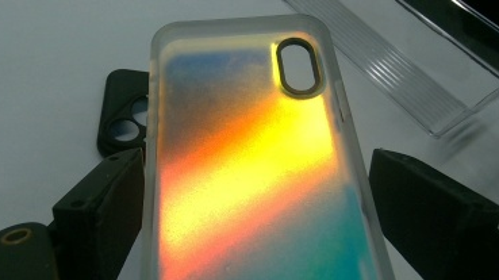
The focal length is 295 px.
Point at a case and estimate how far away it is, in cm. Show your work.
Location: (257, 196)
Endpoints: (146, 169), (364, 169)
Apparent size = 364 - 146 = 218 px
Actual size ≈ 6.6 cm
Distance = focal length · actual size / apparent size = 295 · 6.6 / 218 = 8.9 cm
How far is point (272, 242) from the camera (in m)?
0.08
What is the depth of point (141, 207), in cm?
8.8
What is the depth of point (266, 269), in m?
0.08
